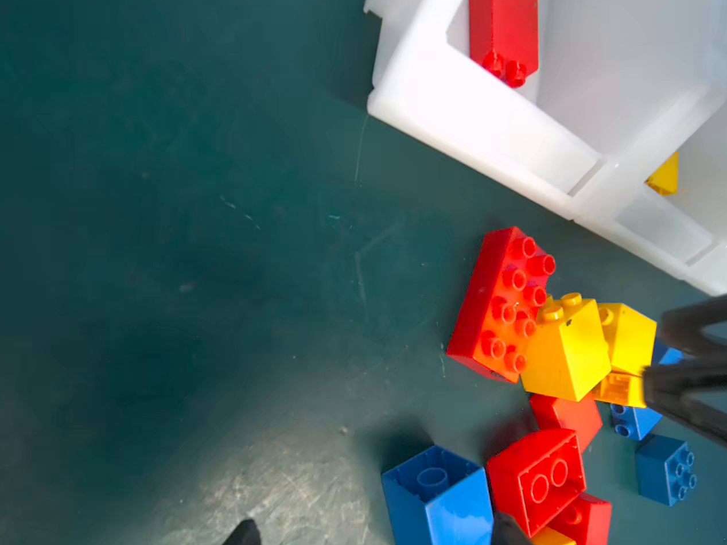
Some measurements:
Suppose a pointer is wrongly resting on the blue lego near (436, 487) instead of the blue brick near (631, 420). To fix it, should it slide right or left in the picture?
Right
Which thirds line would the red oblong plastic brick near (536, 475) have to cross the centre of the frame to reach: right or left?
Left
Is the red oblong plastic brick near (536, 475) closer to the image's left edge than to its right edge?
No
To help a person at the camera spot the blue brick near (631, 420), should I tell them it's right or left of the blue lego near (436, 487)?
Right
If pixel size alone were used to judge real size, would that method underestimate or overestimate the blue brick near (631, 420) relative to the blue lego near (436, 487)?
Underestimate
